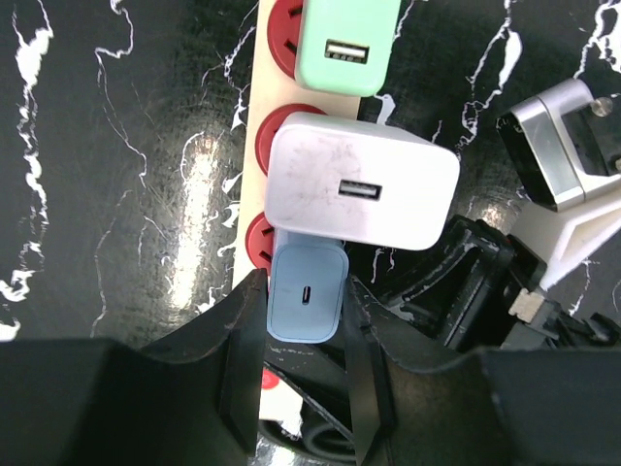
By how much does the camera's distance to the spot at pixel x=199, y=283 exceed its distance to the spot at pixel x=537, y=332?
About 105 millimetres.
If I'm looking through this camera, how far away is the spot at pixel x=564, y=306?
Roughly 247 millimetres.
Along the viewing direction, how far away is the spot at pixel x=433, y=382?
Approximately 45 millimetres.
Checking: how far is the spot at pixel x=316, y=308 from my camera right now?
About 141 millimetres from the camera.
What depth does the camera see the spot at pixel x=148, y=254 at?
It's about 215 millimetres away.
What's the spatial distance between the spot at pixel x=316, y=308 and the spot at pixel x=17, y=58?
roughly 189 millimetres
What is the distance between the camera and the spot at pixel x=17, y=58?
Its depth is about 182 millimetres.
